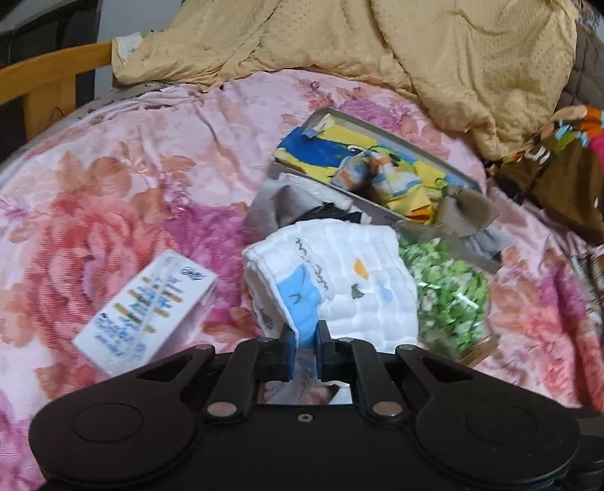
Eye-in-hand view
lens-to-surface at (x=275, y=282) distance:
0.146 metres
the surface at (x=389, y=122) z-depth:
0.519 metres
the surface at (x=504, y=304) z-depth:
0.304 metres
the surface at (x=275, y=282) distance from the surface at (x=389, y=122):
0.514 metres
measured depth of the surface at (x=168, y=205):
0.244 metres
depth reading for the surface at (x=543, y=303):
0.302 metres
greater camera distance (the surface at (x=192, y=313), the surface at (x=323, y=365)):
The surface at (x=192, y=313)
